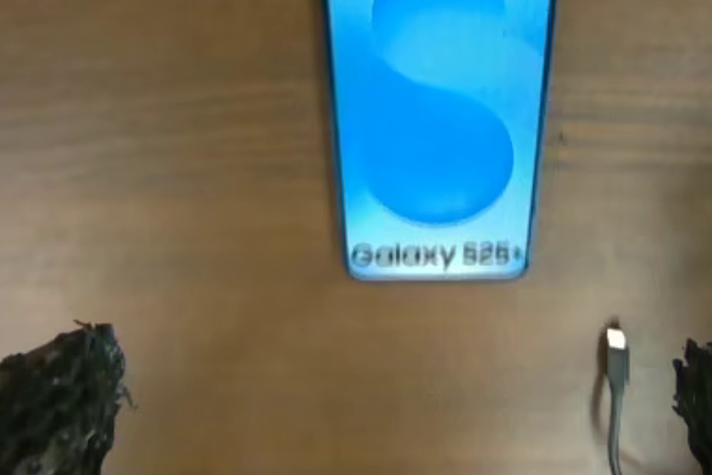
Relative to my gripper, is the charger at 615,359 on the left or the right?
Right, I think.
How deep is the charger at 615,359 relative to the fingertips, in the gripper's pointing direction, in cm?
Roughly 13.9 cm.
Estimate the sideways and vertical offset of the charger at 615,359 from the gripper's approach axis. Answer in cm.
It's 9.4 cm to the right and 13.6 cm down.
